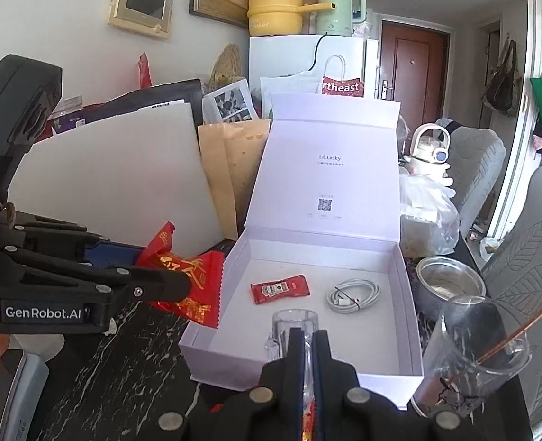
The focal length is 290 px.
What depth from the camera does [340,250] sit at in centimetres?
41.0

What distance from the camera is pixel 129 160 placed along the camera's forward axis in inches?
14.45

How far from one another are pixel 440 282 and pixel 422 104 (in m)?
3.975

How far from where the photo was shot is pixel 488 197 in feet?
5.866

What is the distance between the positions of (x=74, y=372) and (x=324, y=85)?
1132 millimetres

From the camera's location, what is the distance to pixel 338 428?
0.059 meters

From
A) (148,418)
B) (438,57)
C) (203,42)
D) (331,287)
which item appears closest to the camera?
(148,418)

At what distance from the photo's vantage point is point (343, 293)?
37.0 cm

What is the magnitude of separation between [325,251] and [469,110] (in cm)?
338.0

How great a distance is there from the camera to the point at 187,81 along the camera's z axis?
0.461 meters

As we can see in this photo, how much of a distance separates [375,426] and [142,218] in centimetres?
40.3

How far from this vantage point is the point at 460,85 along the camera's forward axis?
2756 millimetres

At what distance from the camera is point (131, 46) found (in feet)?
1.898

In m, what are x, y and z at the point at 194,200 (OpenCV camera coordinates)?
(-0.124, -0.034, 0.462)

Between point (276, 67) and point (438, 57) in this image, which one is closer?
point (276, 67)

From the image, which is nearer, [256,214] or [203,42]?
[256,214]

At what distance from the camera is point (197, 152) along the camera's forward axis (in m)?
0.464

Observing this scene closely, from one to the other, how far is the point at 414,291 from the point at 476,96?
3.303 metres

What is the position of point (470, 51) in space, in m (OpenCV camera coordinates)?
(2.202, -2.109, 2.399)

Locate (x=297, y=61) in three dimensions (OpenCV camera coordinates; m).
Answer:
(0.088, -0.639, 1.038)

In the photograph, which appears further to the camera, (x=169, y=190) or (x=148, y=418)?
(x=169, y=190)

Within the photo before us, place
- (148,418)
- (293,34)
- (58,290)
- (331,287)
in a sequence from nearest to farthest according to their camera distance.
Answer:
1. (58,290)
2. (148,418)
3. (331,287)
4. (293,34)

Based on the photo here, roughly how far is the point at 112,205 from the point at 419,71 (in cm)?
415.1
